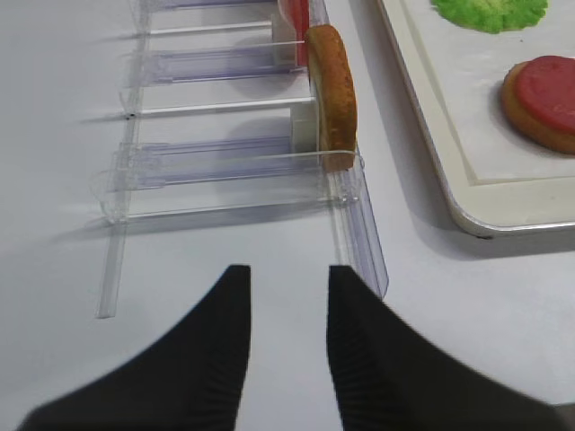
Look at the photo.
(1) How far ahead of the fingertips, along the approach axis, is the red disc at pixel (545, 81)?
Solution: 257 mm
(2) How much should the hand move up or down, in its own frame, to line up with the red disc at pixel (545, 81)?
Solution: up by 25 mm
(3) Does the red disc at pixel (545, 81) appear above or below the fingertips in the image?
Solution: above
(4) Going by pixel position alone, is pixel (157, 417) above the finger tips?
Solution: no
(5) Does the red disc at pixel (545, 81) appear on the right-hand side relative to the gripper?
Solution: yes
